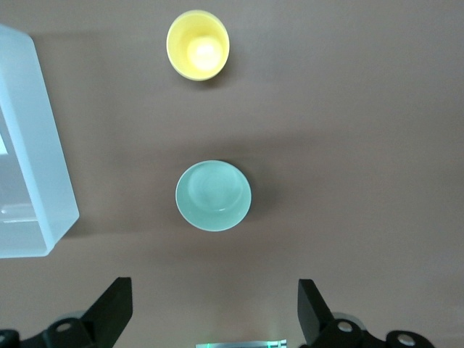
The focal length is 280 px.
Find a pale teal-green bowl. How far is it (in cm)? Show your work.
Location: (213, 191)
Endpoints: (187, 169), (239, 222)
Apparent size = sqrt((239 - 187)**2 + (222 - 169)**2) = 74 px
Actual size ~ 12.8 cm
Distance from the camera = focal length * actual size / apparent size = 280 * 12.8 / 74 = 48.4 cm
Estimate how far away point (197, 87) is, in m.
0.44
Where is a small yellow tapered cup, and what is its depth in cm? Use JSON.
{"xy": [197, 41], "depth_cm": 40.6}
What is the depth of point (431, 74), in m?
0.43
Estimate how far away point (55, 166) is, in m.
0.46
